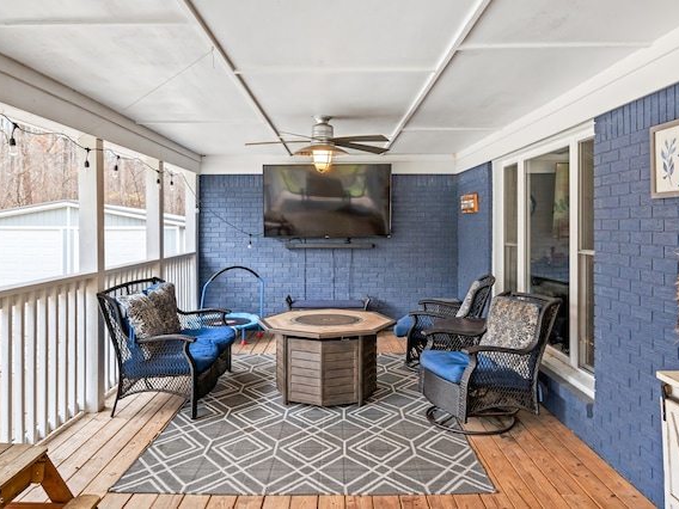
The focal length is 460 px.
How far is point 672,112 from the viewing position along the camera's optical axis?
237 centimetres

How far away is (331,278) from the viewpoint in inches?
260

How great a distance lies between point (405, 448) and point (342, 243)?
375cm

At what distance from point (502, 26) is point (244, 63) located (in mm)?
1516

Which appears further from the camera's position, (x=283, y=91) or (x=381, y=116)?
(x=381, y=116)

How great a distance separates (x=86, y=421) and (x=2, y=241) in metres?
5.48

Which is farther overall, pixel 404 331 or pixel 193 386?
pixel 404 331

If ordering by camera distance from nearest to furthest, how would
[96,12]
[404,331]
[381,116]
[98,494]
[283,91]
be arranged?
[96,12]
[98,494]
[283,91]
[381,116]
[404,331]

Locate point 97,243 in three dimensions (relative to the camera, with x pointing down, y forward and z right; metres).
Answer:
(-0.09, 3.79, -1.98)

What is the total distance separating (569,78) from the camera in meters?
3.09

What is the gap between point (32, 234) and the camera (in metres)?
7.52

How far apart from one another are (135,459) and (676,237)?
3.41 meters

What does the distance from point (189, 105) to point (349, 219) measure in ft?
9.65

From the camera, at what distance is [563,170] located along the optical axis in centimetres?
382

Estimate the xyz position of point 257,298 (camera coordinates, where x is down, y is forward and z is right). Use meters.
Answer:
(0.63, 6.65, -1.18)

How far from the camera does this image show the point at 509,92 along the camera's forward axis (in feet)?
11.2

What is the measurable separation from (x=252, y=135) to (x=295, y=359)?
8.55 ft

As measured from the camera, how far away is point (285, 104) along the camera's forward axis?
3776mm

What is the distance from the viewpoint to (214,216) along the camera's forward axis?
261 inches

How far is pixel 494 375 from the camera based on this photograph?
3.28m

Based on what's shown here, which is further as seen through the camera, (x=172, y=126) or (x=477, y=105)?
(x=172, y=126)

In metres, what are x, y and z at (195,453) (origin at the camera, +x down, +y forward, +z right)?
(1.31, 3.04, -0.95)

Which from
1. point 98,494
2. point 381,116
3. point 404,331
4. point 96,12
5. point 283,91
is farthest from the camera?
point 404,331
